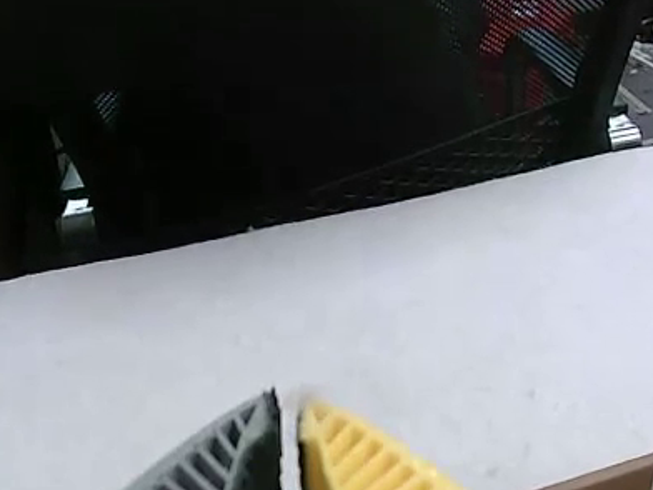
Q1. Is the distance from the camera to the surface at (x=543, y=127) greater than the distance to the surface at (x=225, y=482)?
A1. Yes.

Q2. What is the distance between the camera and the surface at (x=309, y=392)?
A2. 34.7 cm.

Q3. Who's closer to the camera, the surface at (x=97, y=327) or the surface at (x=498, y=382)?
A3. The surface at (x=498, y=382).

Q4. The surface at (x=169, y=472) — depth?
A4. 10.7 cm.

